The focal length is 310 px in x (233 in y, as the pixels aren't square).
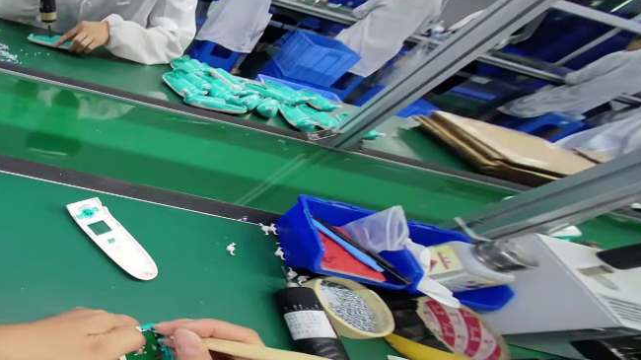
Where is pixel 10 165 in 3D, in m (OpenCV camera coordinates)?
(-0.296, -0.042, 0.263)

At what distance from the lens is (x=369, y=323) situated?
414 millimetres

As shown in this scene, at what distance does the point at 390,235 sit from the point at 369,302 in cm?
9.8

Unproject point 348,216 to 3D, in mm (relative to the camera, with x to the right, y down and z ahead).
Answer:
(36, 58, 497)

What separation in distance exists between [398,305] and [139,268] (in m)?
0.28

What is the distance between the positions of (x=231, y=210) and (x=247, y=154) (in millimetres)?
373

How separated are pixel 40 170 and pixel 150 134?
40.9cm

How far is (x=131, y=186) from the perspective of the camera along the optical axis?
1.164 feet

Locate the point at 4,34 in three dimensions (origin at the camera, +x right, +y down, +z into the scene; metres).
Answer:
(-0.589, -0.478, 0.543)

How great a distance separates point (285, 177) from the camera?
817 millimetres

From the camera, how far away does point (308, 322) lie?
33.2 cm

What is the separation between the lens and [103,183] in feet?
1.08

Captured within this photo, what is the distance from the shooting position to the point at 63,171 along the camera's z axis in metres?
0.31

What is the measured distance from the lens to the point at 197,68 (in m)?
0.82

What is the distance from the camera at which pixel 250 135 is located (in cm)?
81.5

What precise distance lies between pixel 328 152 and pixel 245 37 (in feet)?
8.82

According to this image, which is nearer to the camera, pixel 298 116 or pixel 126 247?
pixel 126 247

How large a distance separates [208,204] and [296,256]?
124 mm

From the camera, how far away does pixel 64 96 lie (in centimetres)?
83.2
